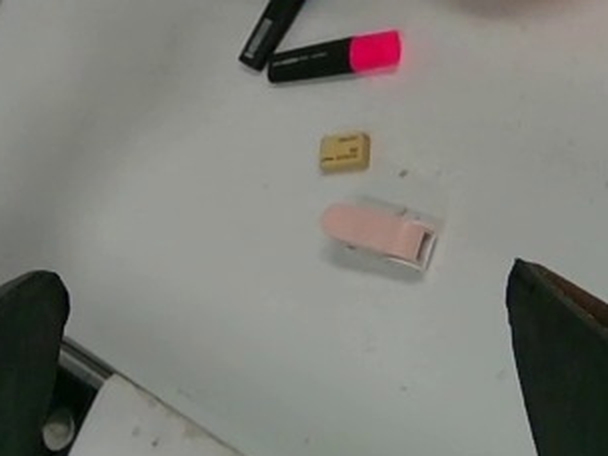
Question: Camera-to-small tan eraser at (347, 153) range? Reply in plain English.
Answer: Looking through the camera, the small tan eraser at (347, 153) is about 0.526 metres away.

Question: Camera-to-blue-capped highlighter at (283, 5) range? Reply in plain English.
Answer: Looking through the camera, the blue-capped highlighter at (283, 5) is about 0.593 metres away.

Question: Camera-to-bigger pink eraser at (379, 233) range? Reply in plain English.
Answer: Looking through the camera, the bigger pink eraser at (379, 233) is about 0.472 metres away.

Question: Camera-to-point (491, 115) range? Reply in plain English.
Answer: Looking through the camera, point (491, 115) is about 0.493 metres away.

